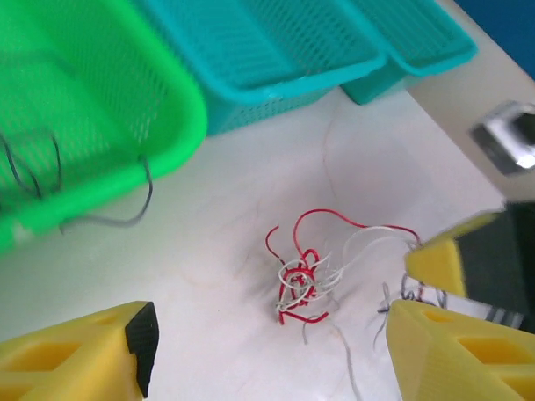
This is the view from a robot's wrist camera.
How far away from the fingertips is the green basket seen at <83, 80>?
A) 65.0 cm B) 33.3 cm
B)
